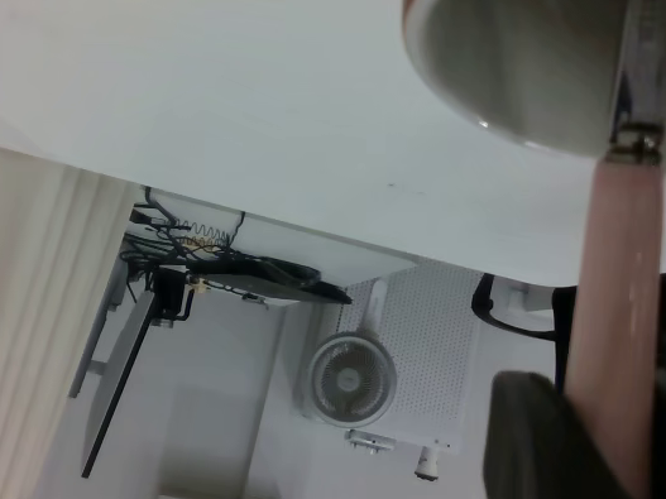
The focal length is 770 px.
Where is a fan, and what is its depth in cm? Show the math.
Position in the image: (351, 382)
Opposite edges: (311, 359), (387, 351)
Size in pixels = sqrt((387 - 311)^2 + (359 - 351)^2) = 76 px
True size ≈ 11.3 cm
Distance = focal length * true size / size in pixels = 770 * 11.3 / 76 = 114.5 cm
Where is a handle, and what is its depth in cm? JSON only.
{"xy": [612, 345], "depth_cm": 10.3}
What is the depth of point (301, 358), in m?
1.329
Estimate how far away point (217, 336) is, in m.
1.330
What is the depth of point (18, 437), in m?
0.558
